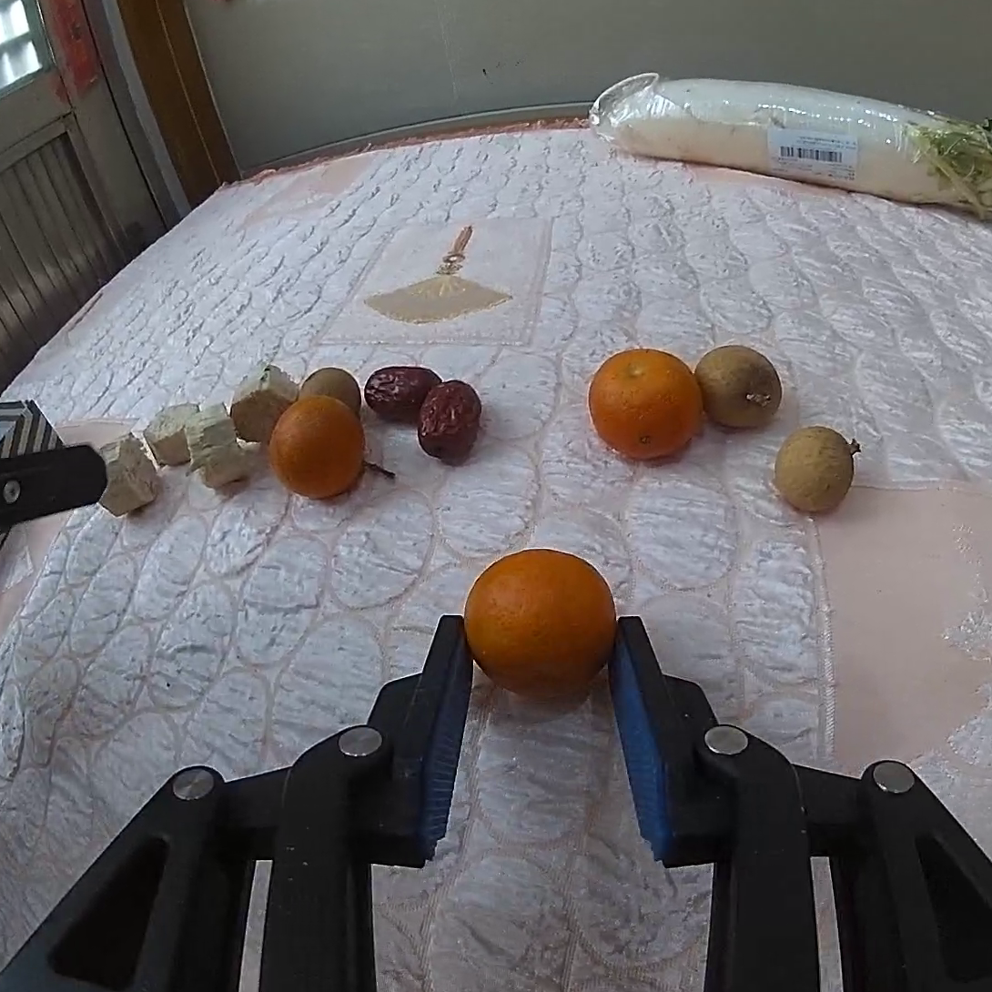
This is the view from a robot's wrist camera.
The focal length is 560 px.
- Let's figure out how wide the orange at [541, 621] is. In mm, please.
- 31 millimeters
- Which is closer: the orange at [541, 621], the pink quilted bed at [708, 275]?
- the orange
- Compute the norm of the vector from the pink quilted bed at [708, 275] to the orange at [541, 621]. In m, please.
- 0.202 meters
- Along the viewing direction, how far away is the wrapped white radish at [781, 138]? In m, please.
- 0.279 meters
